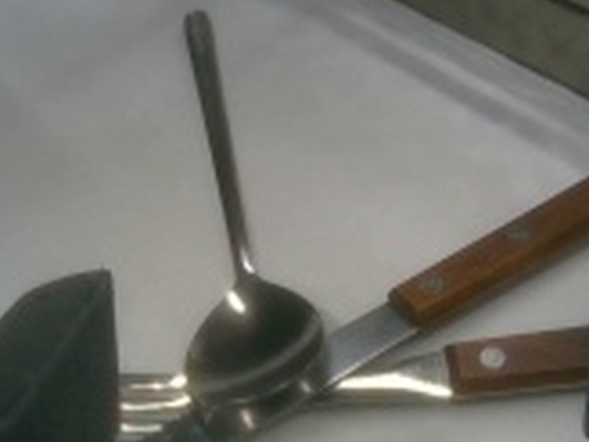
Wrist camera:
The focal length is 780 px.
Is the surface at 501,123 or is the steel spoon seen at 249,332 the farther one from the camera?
surface at 501,123

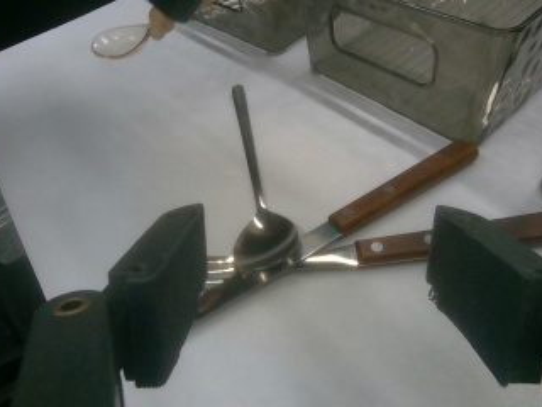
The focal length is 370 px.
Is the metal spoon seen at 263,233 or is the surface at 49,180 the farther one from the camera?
surface at 49,180

